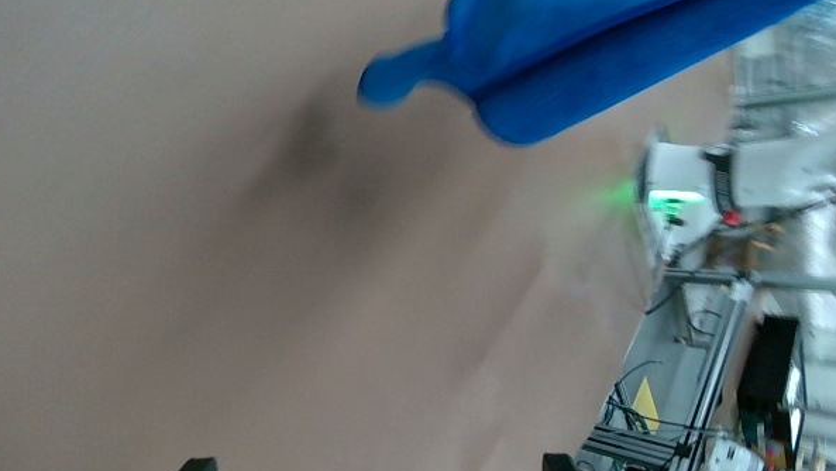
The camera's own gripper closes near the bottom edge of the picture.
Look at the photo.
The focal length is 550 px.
the towel seen at [637, 14] depth from viewpoint = 28.6 cm
L/R of the towel seen at [637, 14] w.r.t. gripper = right
